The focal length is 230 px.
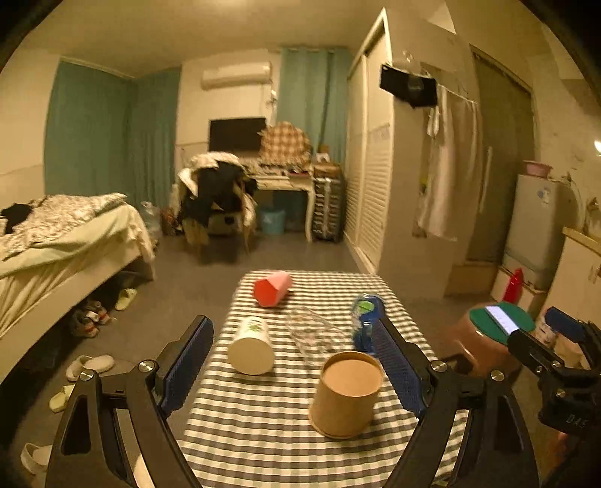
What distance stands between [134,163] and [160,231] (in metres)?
1.393

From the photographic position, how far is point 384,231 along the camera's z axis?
1318mm

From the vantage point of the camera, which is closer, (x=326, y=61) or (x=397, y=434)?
(x=397, y=434)

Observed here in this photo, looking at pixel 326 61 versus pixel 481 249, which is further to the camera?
pixel 326 61

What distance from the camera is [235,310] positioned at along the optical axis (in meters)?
0.477

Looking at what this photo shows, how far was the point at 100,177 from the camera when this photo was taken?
222.7cm

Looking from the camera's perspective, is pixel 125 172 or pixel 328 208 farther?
pixel 125 172

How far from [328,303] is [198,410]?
36.2cm

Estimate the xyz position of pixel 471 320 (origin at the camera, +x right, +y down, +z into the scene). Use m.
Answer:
(0.514, 0.182, 0.497)

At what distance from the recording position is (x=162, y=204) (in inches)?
116.15

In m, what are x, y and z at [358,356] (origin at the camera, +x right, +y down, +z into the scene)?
(0.080, 0.121, 0.255)

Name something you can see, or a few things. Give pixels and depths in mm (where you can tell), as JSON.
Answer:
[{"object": "checked table", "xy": [262, 431], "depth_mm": 224}, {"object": "white cup", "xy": [250, 351], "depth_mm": 306}, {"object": "bed", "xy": [64, 240]}, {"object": "blue cup", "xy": [366, 319], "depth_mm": 364}, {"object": "clear glass", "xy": [315, 334]}, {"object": "wardrobe", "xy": [375, 157], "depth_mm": 1610}]

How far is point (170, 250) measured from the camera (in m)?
2.172

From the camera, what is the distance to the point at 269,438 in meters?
0.215

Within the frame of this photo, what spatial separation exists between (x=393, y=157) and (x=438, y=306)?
3.444 ft

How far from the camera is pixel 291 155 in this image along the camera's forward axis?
2455 millimetres

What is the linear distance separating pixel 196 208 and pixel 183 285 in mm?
610

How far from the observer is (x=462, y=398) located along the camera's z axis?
53 mm
